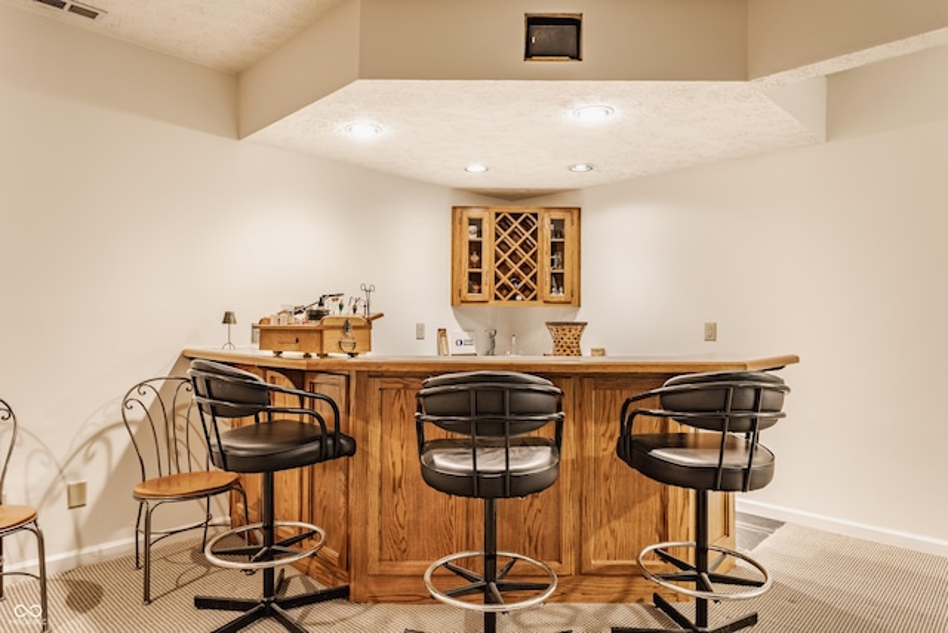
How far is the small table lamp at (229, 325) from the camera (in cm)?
338.5
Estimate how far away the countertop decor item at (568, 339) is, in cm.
468.8
